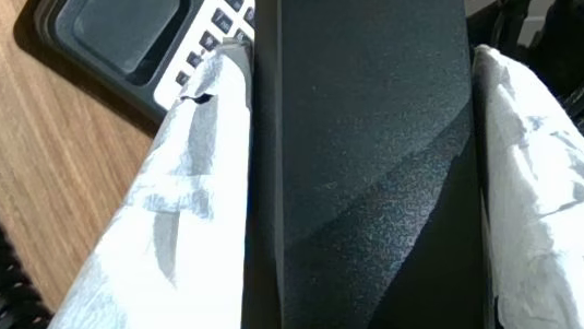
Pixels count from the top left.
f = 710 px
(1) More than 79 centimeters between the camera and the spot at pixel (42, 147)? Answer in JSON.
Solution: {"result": false}
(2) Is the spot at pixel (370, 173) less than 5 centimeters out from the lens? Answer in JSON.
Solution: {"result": false}
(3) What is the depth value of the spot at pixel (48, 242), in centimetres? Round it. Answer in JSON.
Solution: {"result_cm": 37}
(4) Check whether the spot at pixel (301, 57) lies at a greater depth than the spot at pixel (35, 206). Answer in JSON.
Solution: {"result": false}
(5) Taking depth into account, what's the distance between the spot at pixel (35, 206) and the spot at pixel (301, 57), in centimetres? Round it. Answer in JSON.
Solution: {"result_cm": 28}
